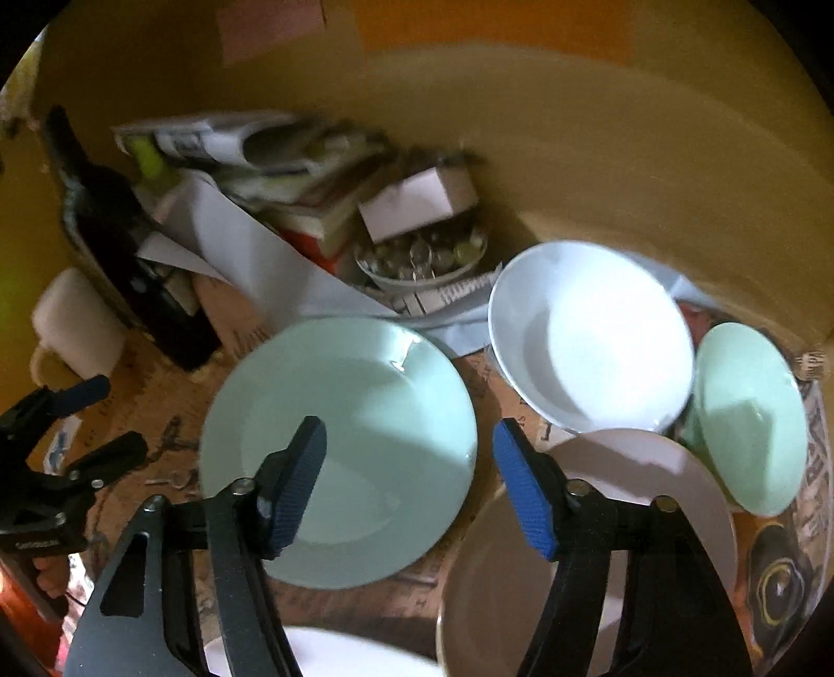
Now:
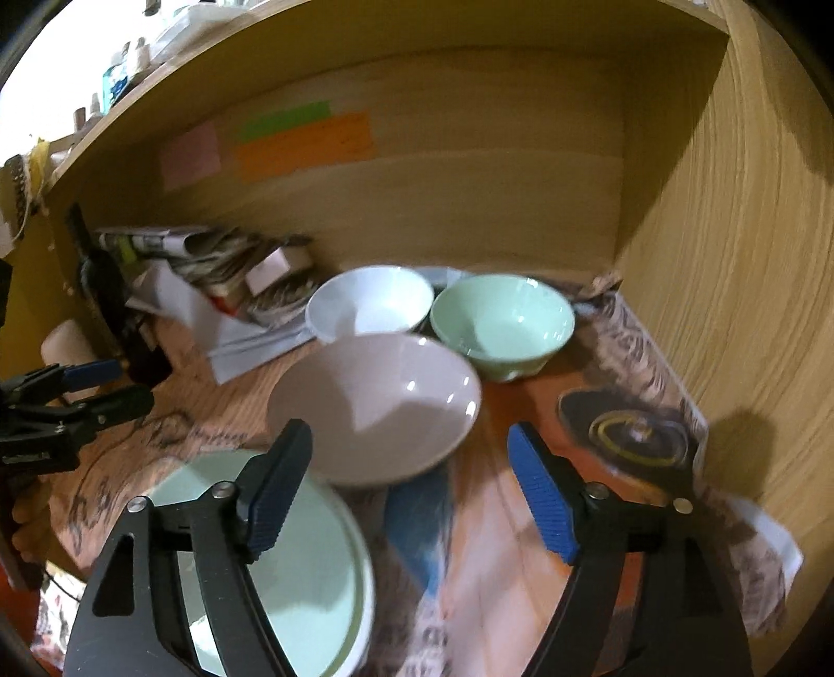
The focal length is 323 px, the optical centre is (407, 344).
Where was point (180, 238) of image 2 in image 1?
[237, 136]
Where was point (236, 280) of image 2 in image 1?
[342, 213]
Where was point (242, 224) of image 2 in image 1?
[357, 114]
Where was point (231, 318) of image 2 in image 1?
[327, 278]
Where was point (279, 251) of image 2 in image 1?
[434, 179]
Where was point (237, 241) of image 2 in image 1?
[346, 143]
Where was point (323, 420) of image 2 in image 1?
[507, 567]
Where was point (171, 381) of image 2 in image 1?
[221, 369]
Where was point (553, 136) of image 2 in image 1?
out of view
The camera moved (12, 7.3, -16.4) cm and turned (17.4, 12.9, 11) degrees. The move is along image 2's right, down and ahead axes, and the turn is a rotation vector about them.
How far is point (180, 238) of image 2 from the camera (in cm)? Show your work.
Match in image 1: (237, 136)
Lens distortion: too large to triangulate
Depth ≈ 31.5 cm
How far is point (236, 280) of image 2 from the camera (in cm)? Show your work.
Match in image 1: (342, 213)
Lens distortion: too large to triangulate
Depth ≈ 39.1 cm
